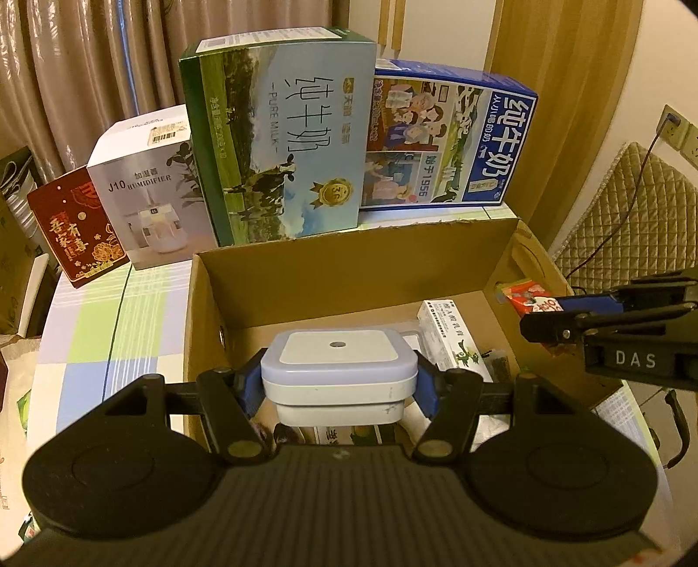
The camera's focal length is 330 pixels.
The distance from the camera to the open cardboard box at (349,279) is 32.4 centimeters.
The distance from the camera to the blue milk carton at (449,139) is 41.9 centimeters.
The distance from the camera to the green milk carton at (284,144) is 33.5 centimeters.
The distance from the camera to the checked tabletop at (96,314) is 34.6 centimeters.
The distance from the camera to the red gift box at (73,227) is 31.4 centimeters.
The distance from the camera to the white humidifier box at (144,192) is 31.7 centimeters.
